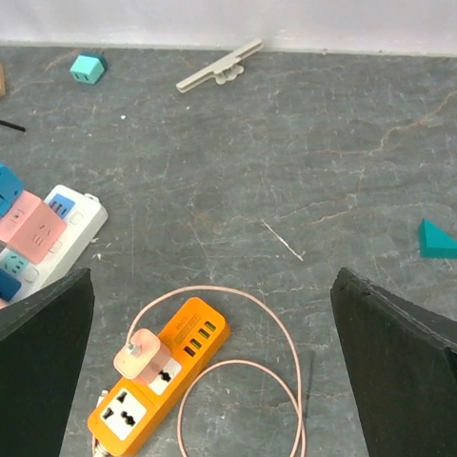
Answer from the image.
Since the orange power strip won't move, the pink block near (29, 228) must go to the right in the image to meet it.
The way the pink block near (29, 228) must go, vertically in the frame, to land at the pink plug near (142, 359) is down.
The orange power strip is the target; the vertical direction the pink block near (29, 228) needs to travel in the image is down.
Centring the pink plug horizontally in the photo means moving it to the right.
